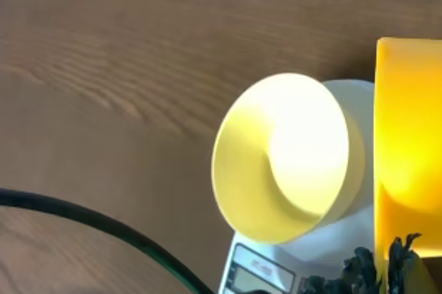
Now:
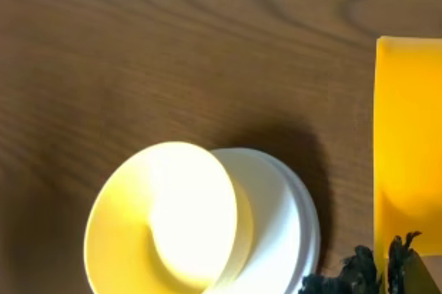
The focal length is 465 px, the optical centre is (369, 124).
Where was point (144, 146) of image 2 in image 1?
[257, 80]
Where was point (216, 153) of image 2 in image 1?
[328, 84]
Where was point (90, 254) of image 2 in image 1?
[218, 184]
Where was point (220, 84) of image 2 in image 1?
[322, 19]
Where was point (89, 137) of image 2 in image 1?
[208, 81]
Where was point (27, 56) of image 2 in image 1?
[149, 11]
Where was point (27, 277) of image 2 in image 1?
[170, 208]
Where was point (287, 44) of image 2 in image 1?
out of view
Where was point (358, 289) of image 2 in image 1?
on the gripper
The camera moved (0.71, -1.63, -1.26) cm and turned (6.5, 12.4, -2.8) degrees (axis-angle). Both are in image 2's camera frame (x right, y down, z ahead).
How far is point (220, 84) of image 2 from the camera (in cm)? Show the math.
Same point in image 1: (322, 19)
Lens distortion: small
With the camera's turn undone = (322, 19) rotated by (-6.5, -12.4, 2.8) degrees = (222, 65)
Parallax in y = 65 - 84 = -19 px
Pixels from centre = 65 - 124 = -59 px
Depth = (focal length * move down - pixels from centre * move ahead) / parallax = (465 * (-1.63) - (-59) * (-1.26)) / (-19) = (-757.95 - 74.34) / (-19) = -832.29 / (-19) = 43.8 cm
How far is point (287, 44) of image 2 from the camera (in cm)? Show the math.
Same point in image 1: out of view, so can't triangulate
Estimated depth ≈ 43.2 cm
